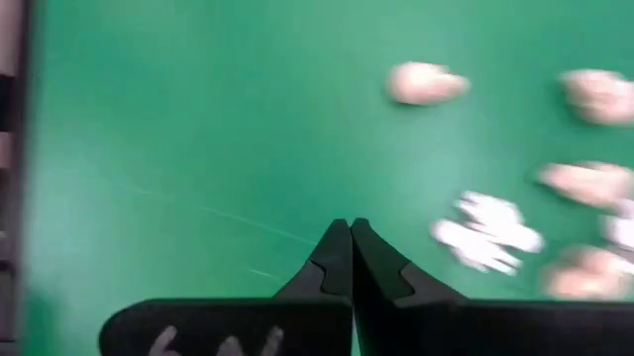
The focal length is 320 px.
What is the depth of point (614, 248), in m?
0.162
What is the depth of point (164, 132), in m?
0.183
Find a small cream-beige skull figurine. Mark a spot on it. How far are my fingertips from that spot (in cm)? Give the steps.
Where the fingertips would meet: pixel (348, 234), depth ≈ 10.9 cm
Small cream-beige skull figurine: pixel (599, 90), depth ≈ 15.6 cm
Ahead = object depth - fingertip depth = 15.6 - 10.9 = 4.7 cm
Right of the fingertips ≈ 12.8 cm
Down from the fingertips ≈ -6.2 cm
Straight-line distance = √(ahead² + right² + down²) = √(4.7² + 12.8² + (-6.2)²) = 15.0 cm
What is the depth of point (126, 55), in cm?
18.6
